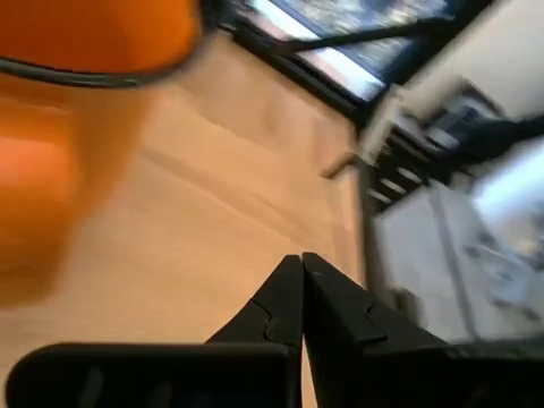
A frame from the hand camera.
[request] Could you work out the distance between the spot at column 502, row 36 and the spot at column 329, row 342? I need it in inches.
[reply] Around 111.5 in, point to point.
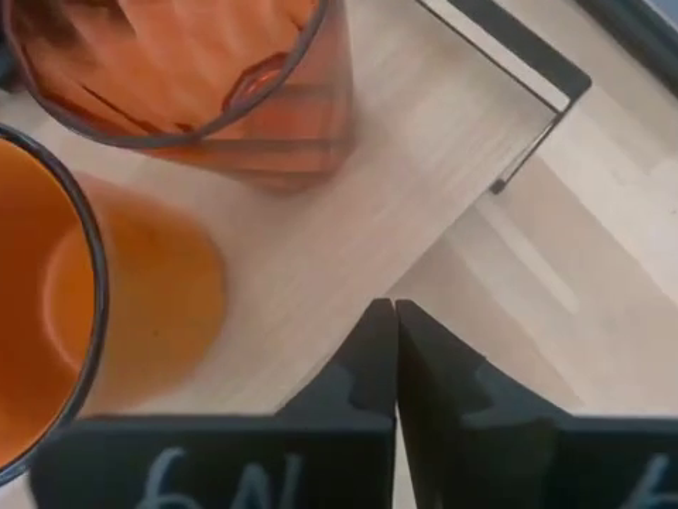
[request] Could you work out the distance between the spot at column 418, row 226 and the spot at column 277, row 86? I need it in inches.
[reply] Around 4.6 in, point to point.
